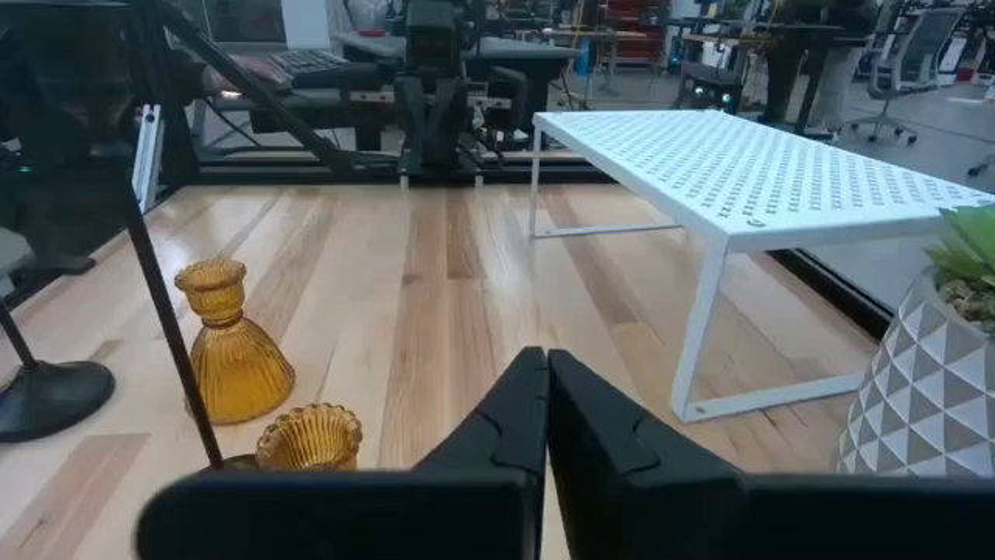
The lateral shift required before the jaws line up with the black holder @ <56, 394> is 28.9 cm to the left.
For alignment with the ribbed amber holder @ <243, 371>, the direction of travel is left.
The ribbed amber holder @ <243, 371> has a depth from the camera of 31.9 cm.
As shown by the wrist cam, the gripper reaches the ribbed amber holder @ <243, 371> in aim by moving down.
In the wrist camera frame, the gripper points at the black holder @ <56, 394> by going down.
